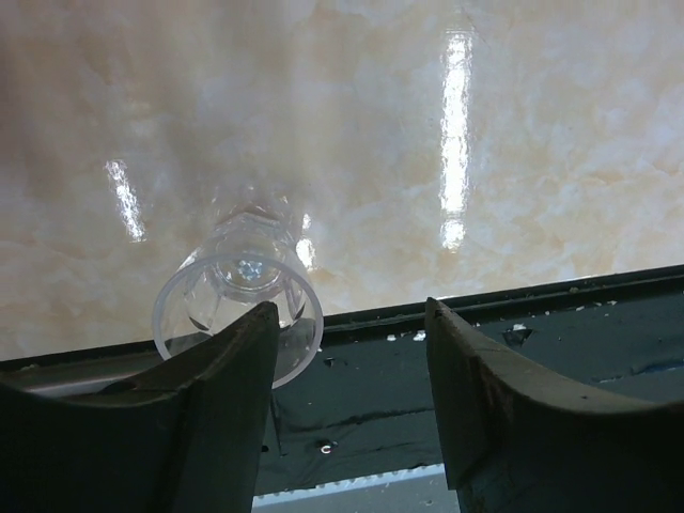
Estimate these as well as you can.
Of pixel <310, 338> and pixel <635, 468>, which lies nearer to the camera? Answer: Going with pixel <635, 468>.
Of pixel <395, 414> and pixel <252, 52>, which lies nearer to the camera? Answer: Going with pixel <252, 52>.
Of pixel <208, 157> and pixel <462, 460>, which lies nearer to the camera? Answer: Going with pixel <462, 460>.
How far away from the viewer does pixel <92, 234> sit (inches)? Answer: 8.1 inches, roughly.
